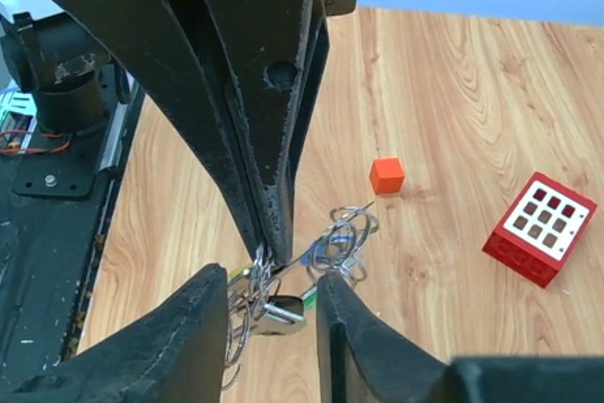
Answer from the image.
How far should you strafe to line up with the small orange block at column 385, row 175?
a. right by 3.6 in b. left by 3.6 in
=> a
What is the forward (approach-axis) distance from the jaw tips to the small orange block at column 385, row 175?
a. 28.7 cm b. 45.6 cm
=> a
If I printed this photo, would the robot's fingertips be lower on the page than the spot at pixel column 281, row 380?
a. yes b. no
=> b
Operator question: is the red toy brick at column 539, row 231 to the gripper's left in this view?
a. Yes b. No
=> b
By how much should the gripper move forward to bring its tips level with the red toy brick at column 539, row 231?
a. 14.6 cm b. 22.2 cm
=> b
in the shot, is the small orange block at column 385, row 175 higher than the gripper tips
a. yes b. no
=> a
